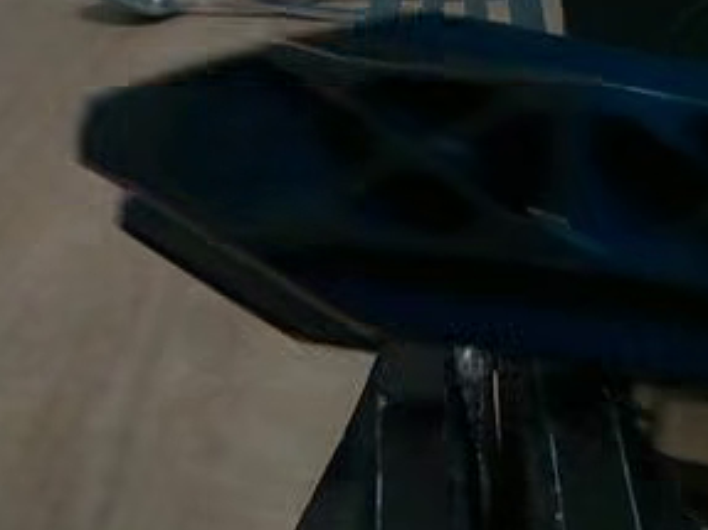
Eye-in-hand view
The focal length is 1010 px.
range to point x=484, y=220:
7 cm
closer to viewer point x=28, y=267 vs point x=460, y=400:
point x=460, y=400
point x=307, y=289 camera distance:
8 cm
point x=1, y=358 depth estimate:
34 cm
depth at point x=109, y=427:
31 cm
estimated depth of point x=48, y=511:
29 cm
3D dist point x=460, y=400 to point x=1, y=358:
29 cm
